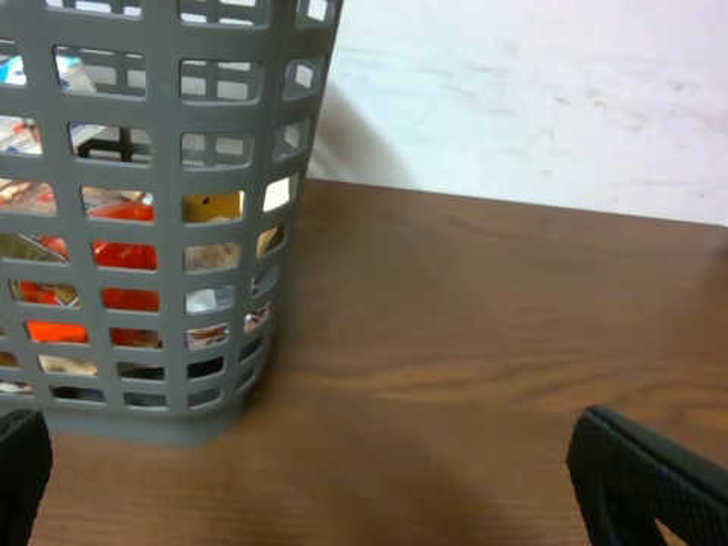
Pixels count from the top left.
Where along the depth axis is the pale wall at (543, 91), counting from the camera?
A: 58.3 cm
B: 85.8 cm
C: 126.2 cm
A
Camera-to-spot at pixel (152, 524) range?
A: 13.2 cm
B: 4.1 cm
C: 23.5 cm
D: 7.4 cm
C
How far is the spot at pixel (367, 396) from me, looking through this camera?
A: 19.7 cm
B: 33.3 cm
B
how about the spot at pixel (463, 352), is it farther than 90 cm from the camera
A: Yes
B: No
B
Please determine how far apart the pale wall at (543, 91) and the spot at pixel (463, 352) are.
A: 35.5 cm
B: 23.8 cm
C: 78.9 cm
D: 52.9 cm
A
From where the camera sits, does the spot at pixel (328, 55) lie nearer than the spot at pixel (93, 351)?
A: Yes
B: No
A
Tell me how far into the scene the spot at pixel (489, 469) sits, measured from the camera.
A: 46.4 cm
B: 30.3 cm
B
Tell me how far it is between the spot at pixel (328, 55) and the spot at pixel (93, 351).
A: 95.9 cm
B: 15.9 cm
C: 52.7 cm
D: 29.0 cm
B
